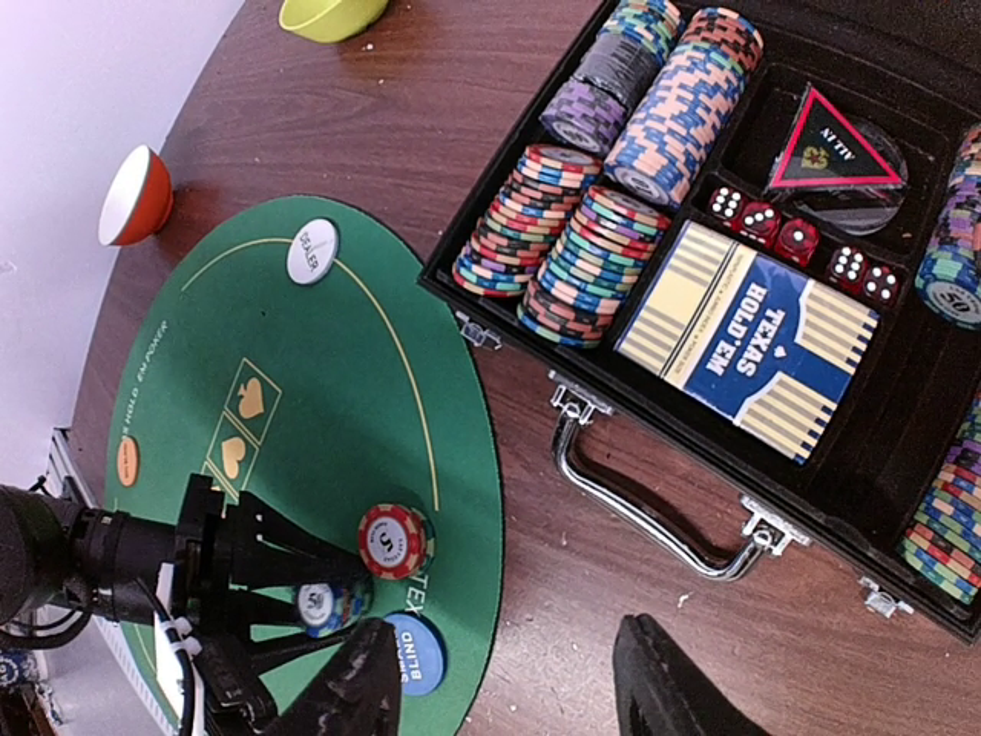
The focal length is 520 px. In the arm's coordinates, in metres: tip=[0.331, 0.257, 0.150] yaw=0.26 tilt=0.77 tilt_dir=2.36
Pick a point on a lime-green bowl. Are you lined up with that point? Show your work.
Lime-green bowl: pixel (325, 22)
Spot straight below the gripper: (645, 552)
Offset right in the picture: about -0.193 m
Offset up in the picture: about 0.380 m
Picture right, in the arm's axes = (cos(yaw), sin(yaw)) = (cos(0.26), sin(0.26)) = (0.966, 0.257)
Picture up, in the arm's axes = (-sin(yaw), cos(yaw)) = (-0.257, 0.966)
Move = offset right * picture right + offset up * picture up = -0.193 * (0.966, 0.257) + 0.380 * (-0.257, 0.966) = (-0.284, 0.317) m
Target = tip + move = (0.331, 0.257) + (-0.284, 0.317) = (0.047, 0.574) m
Length of the move = sqrt((-0.284)^2 + 0.317^2) = 0.426 m
Lined up (within 0.02 m)? 0.426 >= 0.02, so no
